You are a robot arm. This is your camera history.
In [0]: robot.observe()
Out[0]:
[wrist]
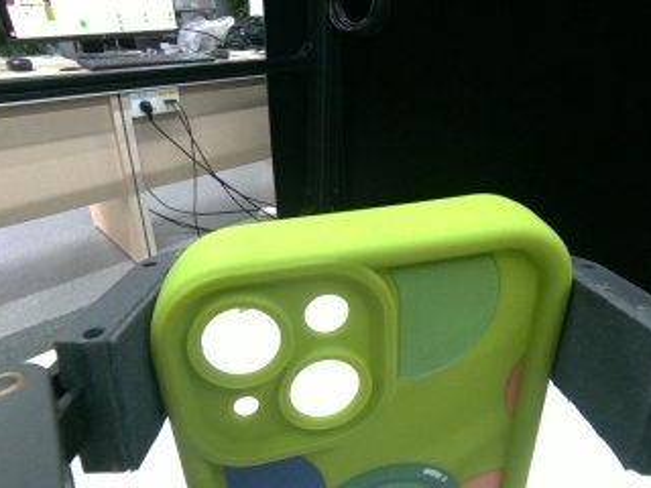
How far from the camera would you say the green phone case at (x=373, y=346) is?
8.0 cm
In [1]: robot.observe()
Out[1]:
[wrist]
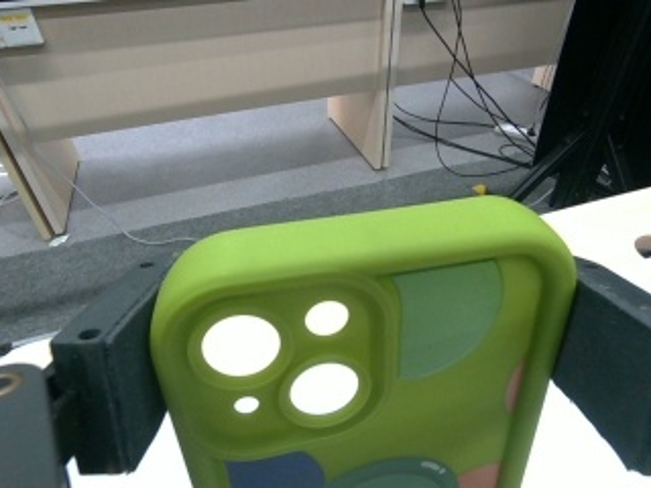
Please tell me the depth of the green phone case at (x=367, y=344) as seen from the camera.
7.5 cm
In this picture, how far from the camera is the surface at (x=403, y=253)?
6.9 cm
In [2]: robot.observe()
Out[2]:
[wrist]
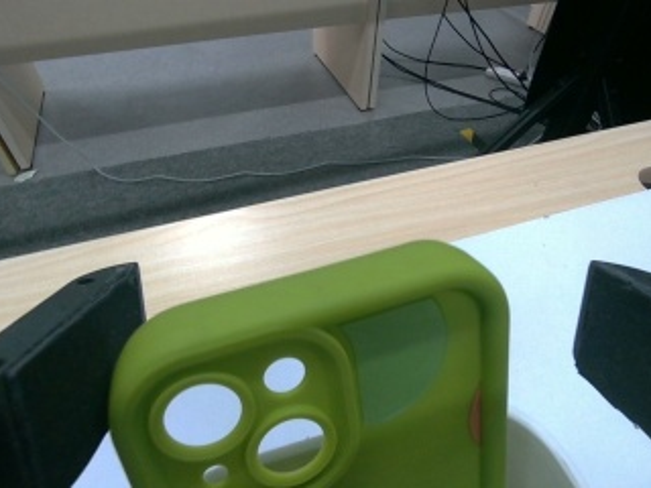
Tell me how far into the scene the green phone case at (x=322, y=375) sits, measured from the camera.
7.9 cm
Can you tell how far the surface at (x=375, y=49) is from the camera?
153.1 cm
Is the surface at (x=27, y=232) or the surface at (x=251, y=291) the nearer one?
the surface at (x=251, y=291)
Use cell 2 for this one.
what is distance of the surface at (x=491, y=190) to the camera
34.9 cm
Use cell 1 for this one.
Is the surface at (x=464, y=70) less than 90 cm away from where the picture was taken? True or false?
false
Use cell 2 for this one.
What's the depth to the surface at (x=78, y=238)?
121.0 cm
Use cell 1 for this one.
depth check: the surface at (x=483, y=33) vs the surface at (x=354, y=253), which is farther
the surface at (x=483, y=33)
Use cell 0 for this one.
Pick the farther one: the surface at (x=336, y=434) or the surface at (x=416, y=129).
the surface at (x=416, y=129)
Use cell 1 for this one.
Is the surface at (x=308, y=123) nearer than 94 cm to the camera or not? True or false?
false
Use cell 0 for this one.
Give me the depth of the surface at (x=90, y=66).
140.9 cm
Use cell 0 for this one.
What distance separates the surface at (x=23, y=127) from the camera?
128.5 cm
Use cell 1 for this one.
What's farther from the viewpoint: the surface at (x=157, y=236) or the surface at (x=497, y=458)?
the surface at (x=157, y=236)
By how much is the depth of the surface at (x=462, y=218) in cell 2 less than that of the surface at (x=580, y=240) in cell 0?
71.0 cm
